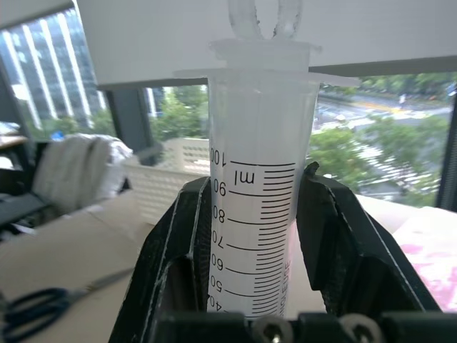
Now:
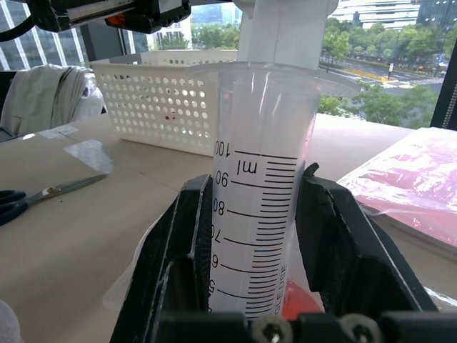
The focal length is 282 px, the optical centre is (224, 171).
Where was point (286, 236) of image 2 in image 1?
on the gripper
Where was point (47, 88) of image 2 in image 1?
[77, 156]
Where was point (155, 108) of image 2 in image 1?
hidden
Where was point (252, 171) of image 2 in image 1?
moved
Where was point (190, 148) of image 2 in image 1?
hidden
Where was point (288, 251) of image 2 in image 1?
on the gripper
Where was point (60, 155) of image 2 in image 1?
[95, 243]
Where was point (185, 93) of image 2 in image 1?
hidden
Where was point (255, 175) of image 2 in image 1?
moved
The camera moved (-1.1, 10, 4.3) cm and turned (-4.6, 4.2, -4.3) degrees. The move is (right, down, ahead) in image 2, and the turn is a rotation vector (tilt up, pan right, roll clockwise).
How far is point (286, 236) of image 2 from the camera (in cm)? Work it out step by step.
In image 1: it moves with the camera, so can't triangulate
Depth by eye ≈ 9.4 cm
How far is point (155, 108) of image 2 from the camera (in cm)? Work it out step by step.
In image 1: hidden, so can't triangulate
Depth by eye ≈ 43.5 cm
